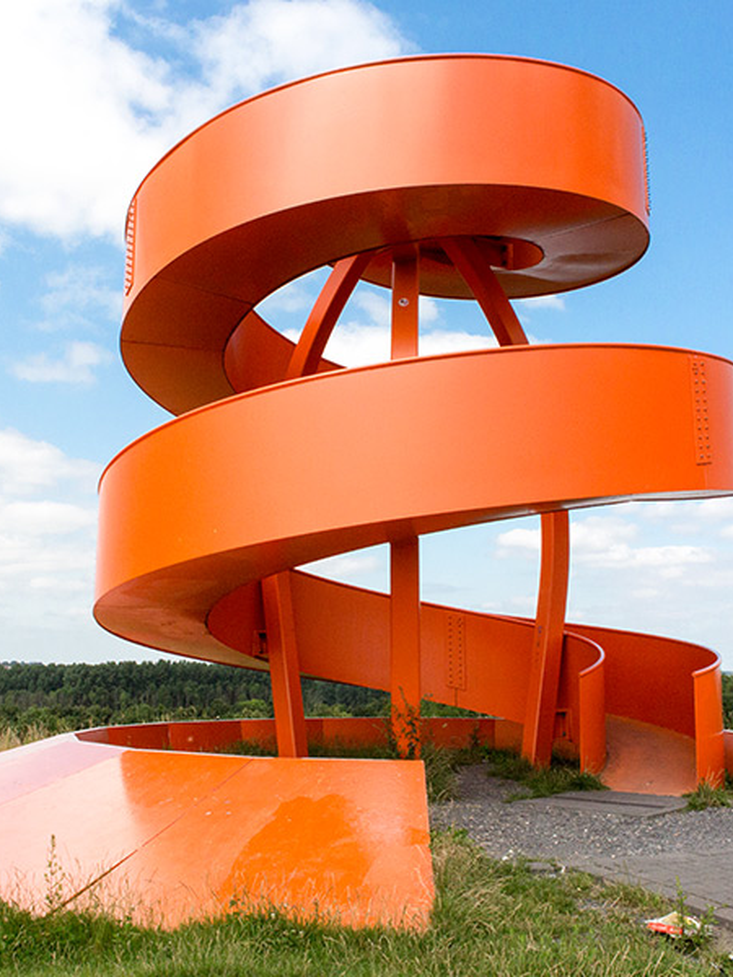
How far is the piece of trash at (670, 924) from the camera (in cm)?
489.1
